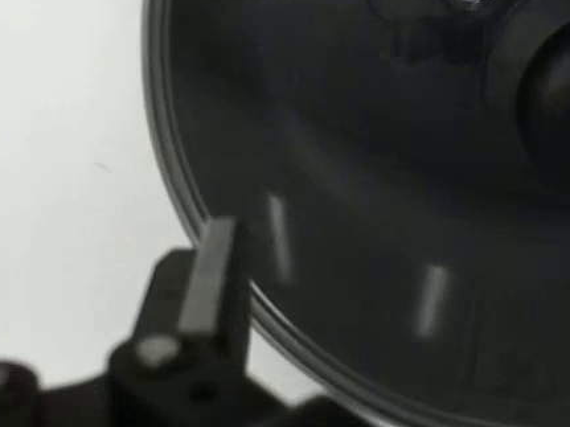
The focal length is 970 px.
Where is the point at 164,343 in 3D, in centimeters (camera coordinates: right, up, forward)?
(-1.4, -1.5, 11.8)

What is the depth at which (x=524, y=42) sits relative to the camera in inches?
8.42

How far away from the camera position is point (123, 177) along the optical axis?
428 millimetres

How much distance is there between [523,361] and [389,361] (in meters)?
0.044

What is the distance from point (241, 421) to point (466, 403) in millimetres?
213

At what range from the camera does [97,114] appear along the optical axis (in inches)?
16.51

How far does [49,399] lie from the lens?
0.380 ft

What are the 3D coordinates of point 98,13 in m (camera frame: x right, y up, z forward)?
(-0.078, 0.084, 0.404)

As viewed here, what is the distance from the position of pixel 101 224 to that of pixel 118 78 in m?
0.067

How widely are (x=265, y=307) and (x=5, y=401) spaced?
20.0cm

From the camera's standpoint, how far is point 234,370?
11.6 centimetres

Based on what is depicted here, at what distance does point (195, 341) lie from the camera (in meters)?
0.122

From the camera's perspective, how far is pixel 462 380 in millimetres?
310

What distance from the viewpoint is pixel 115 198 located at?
43.2 cm

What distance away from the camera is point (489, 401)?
1.003ft

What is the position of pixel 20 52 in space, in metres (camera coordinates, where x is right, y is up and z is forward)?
(-0.112, 0.069, 0.415)
